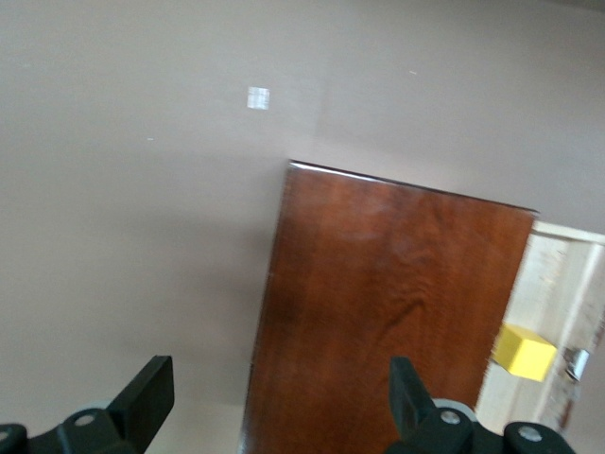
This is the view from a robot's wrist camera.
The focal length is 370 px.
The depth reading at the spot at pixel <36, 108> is 50.9 cm.
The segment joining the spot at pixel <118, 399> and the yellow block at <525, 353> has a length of 47.9 cm.
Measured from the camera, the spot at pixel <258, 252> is 57.2 cm away.
